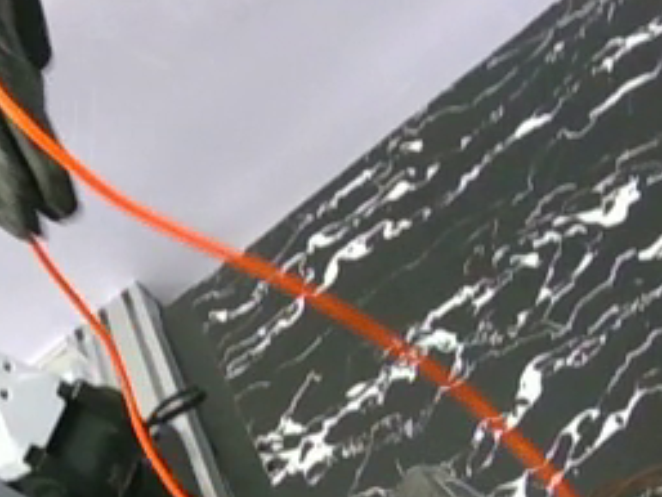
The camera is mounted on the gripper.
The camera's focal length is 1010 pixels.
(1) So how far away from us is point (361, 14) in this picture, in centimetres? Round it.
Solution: Approx. 90 centimetres
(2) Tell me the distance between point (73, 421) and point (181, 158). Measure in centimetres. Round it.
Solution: Approx. 35 centimetres
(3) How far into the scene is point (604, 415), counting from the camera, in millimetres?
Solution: Approx. 587 millimetres
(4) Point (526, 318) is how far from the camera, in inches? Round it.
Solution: Approx. 26 inches
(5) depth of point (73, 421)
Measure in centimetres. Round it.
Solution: Approx. 61 centimetres
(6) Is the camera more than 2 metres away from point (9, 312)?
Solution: No
